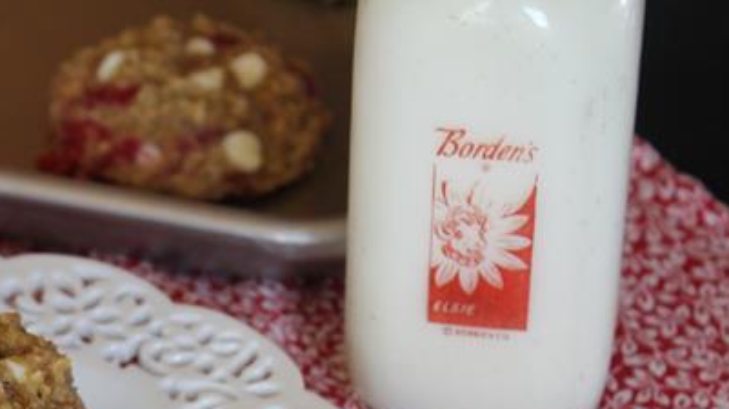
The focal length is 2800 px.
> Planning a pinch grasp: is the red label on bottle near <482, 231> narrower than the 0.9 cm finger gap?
No.
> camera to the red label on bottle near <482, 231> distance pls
Around 62.8 cm.
